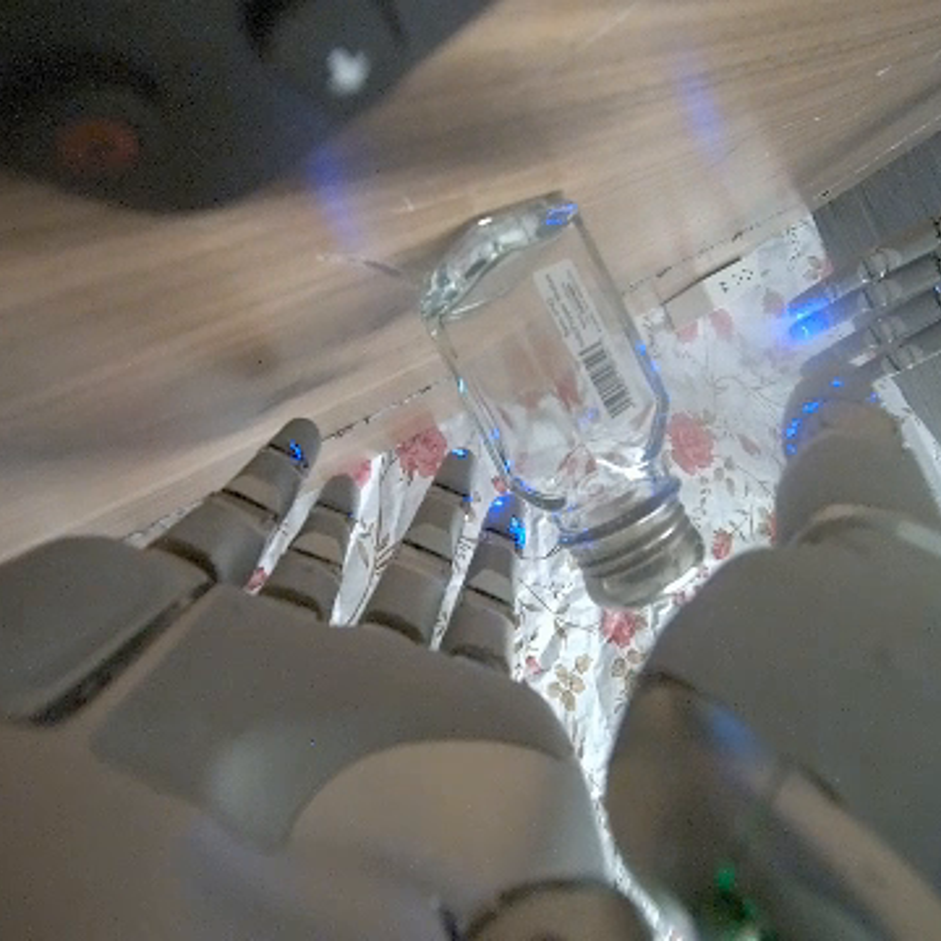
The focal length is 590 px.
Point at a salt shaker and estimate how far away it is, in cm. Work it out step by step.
Position in the image: (552, 367)
Opposite edges: (489, 450), (654, 369)
Apparent size = √((654 - 489)² + (450 - 369)²) = 184 px
True size ≈ 4.6 cm
Distance = focal length × true size / apparent size = 590 × 4.6 / 184 = 14.8 cm
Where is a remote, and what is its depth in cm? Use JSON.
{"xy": [207, 77], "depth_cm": 6.1}
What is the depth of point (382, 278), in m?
0.14
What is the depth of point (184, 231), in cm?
8.3
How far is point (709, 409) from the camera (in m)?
0.83
